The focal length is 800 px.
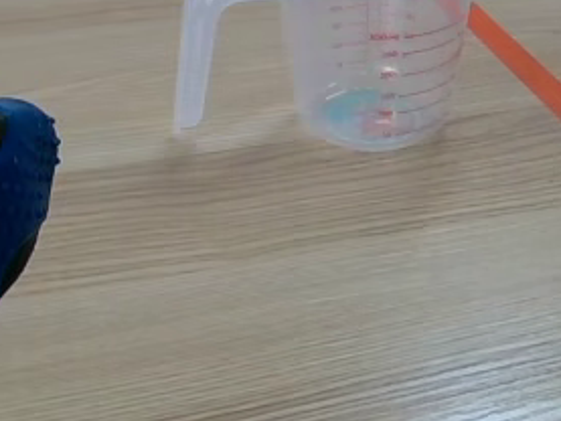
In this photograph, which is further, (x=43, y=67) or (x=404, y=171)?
(x=43, y=67)

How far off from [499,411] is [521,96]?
0.207 meters

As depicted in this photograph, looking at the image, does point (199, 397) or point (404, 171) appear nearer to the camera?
point (199, 397)

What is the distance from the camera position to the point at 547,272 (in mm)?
306

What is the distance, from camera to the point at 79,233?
12.94 inches

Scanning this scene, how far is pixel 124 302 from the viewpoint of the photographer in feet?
0.975

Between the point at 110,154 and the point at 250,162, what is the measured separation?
6.6cm

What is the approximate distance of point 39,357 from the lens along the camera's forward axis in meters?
0.277

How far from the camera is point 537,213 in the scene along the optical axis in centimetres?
33.5

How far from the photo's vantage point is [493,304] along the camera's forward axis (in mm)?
293

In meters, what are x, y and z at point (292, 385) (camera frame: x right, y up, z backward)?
(0.004, -0.057, -0.266)

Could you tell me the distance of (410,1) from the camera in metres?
0.310

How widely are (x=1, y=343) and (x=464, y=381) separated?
158 mm

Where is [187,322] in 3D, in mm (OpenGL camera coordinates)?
(-33, -39, -288)

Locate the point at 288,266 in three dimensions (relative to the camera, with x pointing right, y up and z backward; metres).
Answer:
(0.003, -0.021, -0.311)

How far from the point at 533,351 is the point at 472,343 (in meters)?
0.021

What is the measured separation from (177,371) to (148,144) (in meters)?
0.142

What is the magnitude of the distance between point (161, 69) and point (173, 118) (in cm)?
5.2

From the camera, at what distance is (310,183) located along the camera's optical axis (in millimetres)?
353

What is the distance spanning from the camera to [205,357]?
276 millimetres

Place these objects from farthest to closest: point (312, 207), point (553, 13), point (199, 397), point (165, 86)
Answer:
point (553, 13), point (165, 86), point (312, 207), point (199, 397)

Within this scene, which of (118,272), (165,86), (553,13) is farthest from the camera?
(553,13)

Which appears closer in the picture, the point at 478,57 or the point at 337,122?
the point at 337,122
